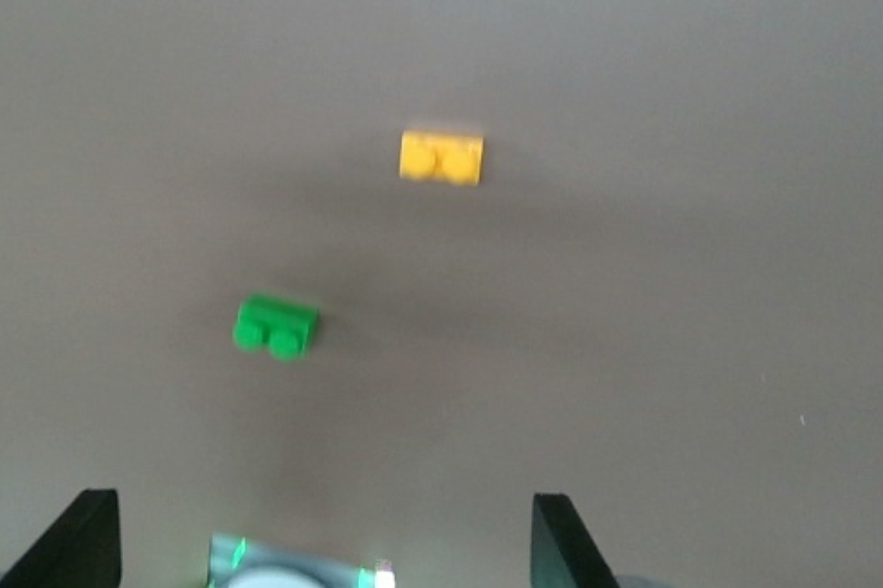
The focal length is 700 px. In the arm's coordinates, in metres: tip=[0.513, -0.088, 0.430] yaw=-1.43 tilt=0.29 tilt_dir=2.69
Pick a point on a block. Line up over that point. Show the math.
Block: at (429, 156)
Spot straight below the gripper: (442, 163)
Error right in the image ≈ -0.009 m
Error up in the image ≈ 0.005 m
Image right, in the arm's axes = (cos(yaw), sin(yaw)) = (cos(-1.43), sin(-1.43)) = (0.140, -0.990)
Image up, in the arm's axes = (-sin(yaw), cos(yaw)) = (0.990, 0.140)
Move = error right × image right + error up × image up = -0.009 × (0.140, -0.990) + 0.005 × (0.990, 0.140) = (0.004, 0.010) m
New position = tip + move = (0.513, -0.088) + (0.004, 0.010) = (0.517, -0.078) m
Distance to move = √(0.004² + 0.010²) = 0.011 m
Lined up to begin with (within 0.02 m)? 0.011 < 0.02, so yes
